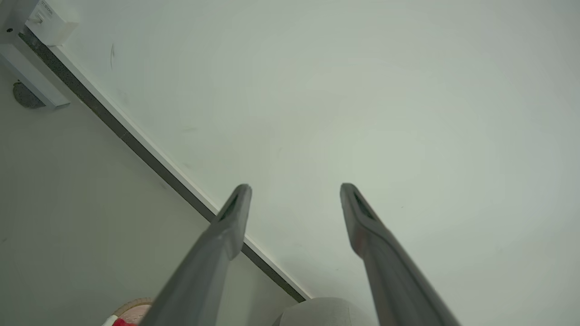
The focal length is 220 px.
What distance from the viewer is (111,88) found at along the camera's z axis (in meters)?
0.59

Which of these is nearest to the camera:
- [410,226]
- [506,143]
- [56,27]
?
[56,27]

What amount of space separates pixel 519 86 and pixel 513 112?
74 millimetres

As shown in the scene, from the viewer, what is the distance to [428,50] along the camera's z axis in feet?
1.76

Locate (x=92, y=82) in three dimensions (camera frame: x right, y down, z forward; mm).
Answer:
(-544, -249, 575)

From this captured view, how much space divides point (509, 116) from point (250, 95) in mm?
740

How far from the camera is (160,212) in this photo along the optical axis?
2.130 ft

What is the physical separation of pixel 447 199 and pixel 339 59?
59.0 cm

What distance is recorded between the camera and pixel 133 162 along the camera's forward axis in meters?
0.66

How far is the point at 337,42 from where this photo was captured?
1.763 ft

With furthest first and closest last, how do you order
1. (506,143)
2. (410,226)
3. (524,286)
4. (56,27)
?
(524,286) → (410,226) → (506,143) → (56,27)

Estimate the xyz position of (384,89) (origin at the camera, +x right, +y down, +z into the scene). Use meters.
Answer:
(0.252, -0.225, 0.586)

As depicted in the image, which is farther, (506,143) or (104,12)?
(506,143)

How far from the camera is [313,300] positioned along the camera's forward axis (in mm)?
676

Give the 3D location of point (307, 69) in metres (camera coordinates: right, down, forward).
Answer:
(0.044, -0.268, 0.567)

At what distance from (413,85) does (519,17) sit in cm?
28.4

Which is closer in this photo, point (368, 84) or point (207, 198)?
point (368, 84)

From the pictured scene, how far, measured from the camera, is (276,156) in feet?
2.23

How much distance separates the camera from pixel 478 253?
851 mm

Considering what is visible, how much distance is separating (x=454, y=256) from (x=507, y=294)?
1.447 ft

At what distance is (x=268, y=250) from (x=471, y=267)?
2.760 feet

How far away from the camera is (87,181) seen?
1.697ft

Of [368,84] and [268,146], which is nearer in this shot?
[368,84]
